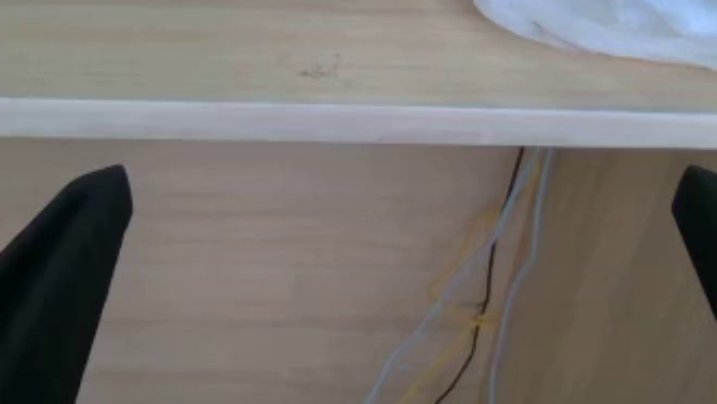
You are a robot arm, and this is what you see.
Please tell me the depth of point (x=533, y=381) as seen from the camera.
I'd say 91.0 centimeters.
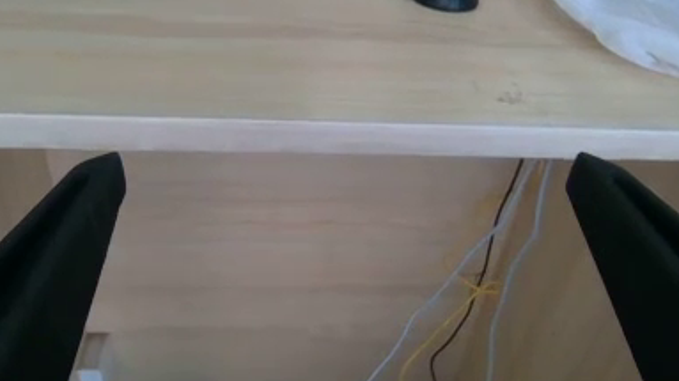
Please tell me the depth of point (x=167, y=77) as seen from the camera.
I'd say 31.0 centimeters.
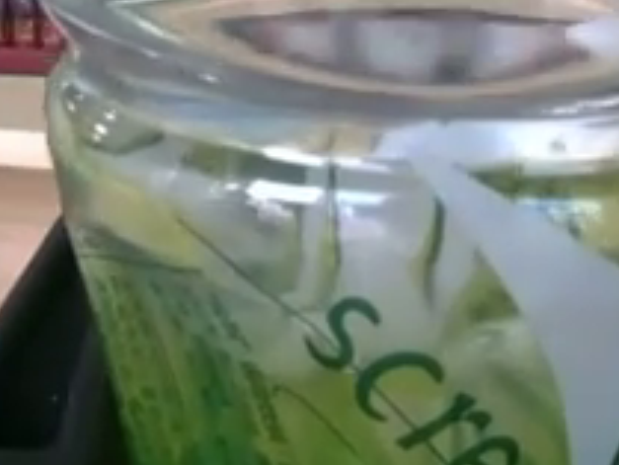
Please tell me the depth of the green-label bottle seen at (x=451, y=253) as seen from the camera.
I'd say 7.0 centimeters.
